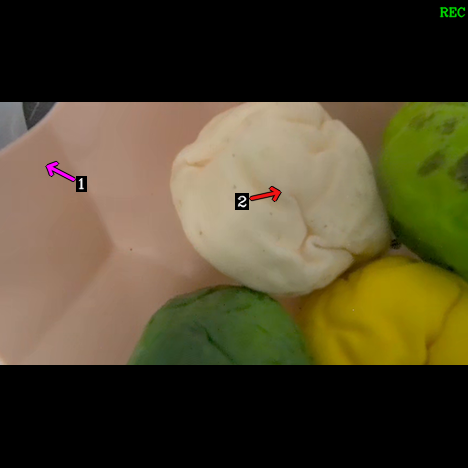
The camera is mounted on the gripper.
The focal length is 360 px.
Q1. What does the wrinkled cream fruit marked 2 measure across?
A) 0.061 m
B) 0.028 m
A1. A) 0.061 m

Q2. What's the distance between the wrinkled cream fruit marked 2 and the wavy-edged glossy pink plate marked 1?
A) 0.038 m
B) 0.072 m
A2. B) 0.072 m

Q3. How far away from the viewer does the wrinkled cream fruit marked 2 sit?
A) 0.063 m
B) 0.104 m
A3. B) 0.104 m

